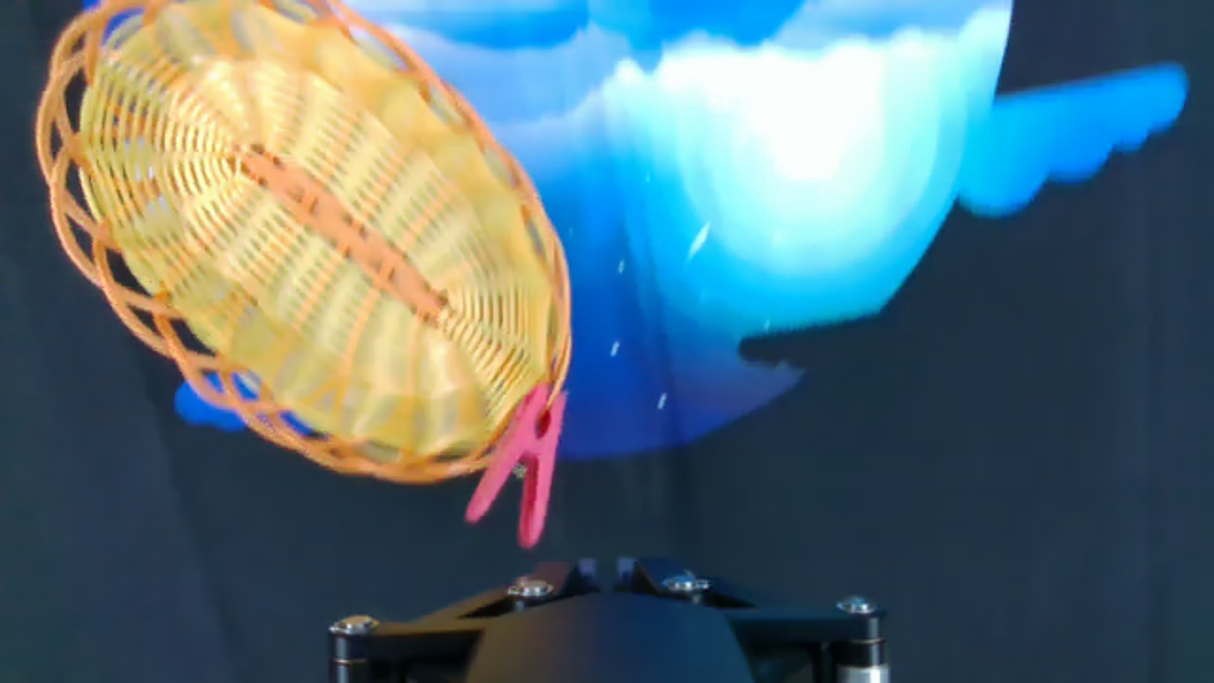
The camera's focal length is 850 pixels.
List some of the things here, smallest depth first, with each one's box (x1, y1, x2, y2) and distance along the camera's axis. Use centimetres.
1. pink clothespin: [465, 385, 565, 548], 32.8 cm
2. yellow wicker basket: [36, 0, 571, 482], 34.9 cm

